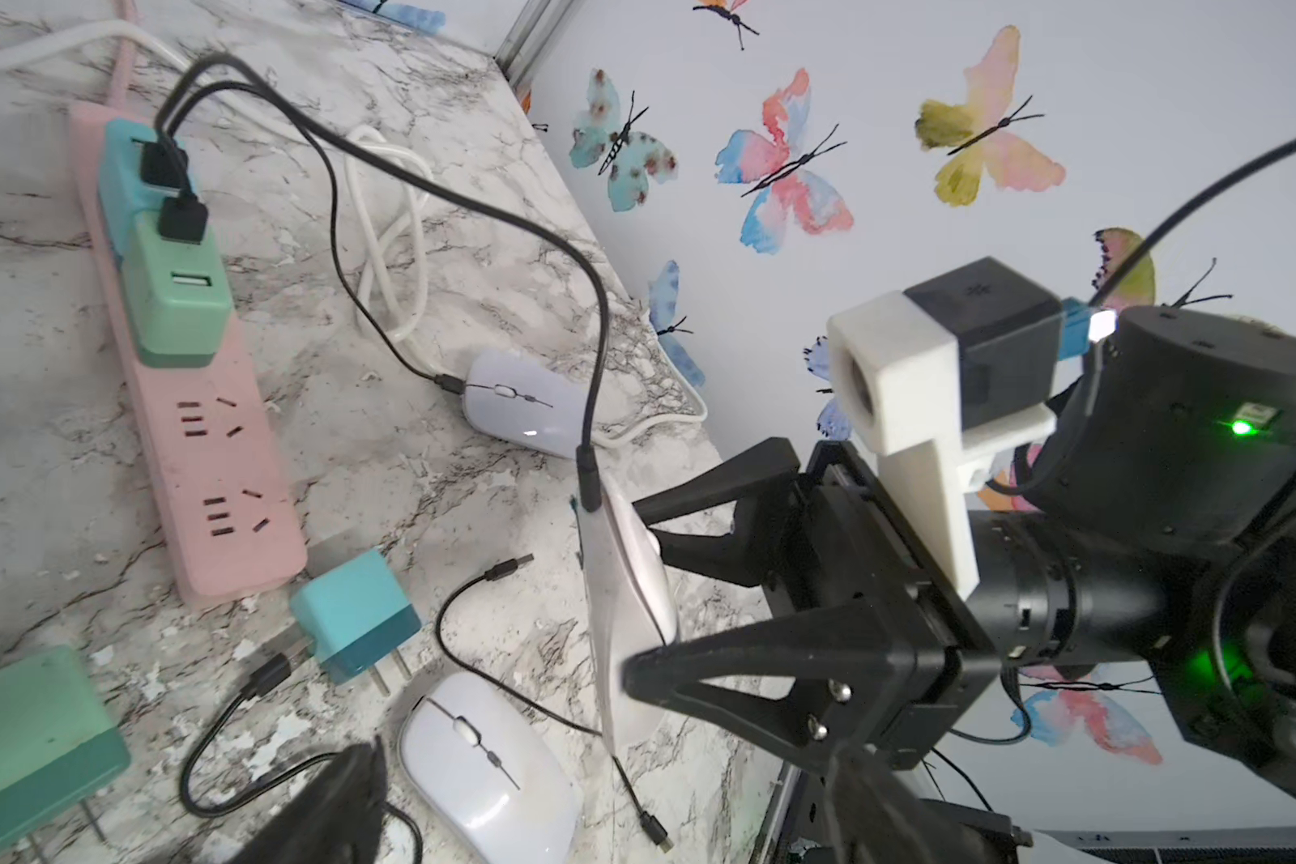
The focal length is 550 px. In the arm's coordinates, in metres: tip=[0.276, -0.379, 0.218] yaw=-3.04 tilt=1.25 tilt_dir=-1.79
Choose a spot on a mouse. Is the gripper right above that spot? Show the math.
Mouse: pixel (639, 582)
Spot straight below the gripper: (248, 837)
Offset right in the image ≈ 0.044 m
Offset up in the image ≈ 0.056 m
Image right, in the arm's axes = (cos(yaw), sin(yaw)) = (cos(-3.04), sin(-3.04)) = (-0.995, -0.101)
Image up, in the arm's axes = (-sin(yaw), cos(yaw)) = (0.101, -0.995)
Move = offset right · image right + offset up · image up = 0.044 · (-0.995, -0.101) + 0.056 · (0.101, -0.995) = (-0.038, -0.060) m
Target = tip + move = (0.276, -0.379) + (-0.038, -0.060) = (0.238, -0.439) m
Distance to move = √((-0.038)² + (-0.060)²) = 0.071 m
Lined up (within 0.02 m)? 0.071 ≥ 0.02, so no
